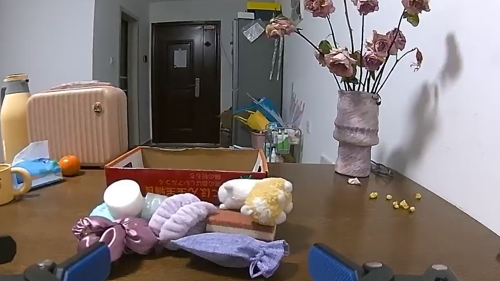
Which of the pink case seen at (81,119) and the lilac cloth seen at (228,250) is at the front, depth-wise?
the lilac cloth
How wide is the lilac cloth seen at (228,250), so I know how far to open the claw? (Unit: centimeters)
4.3 centimeters
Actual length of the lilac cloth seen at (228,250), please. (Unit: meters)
0.132 meters
